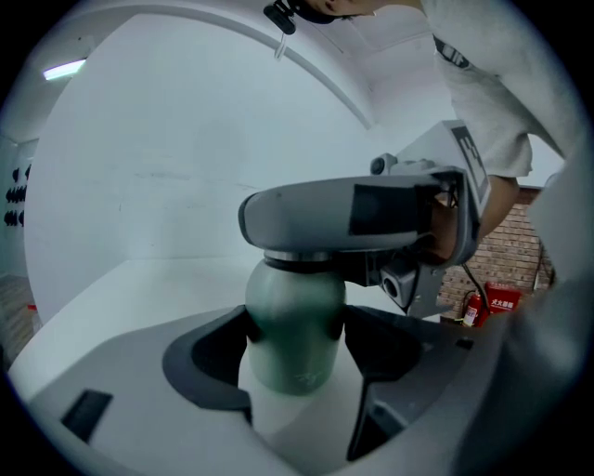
camera range to the green cup at <294, 325>: 8.3 cm
the spot at pixel <223, 191> vs the spot at pixel <309, 295> closest: the spot at pixel <309, 295>
proximity winner the spot at pixel <378, 161> vs the spot at pixel <274, 327>: the spot at pixel <274, 327>
closer: the spot at pixel <247, 254> or the spot at pixel <296, 112>: the spot at pixel <247, 254>
line length the spot at pixel <378, 161> to the green cup at <294, 325>: 15.8 cm
depth at the spot at pixel <322, 304>: 8.5 cm
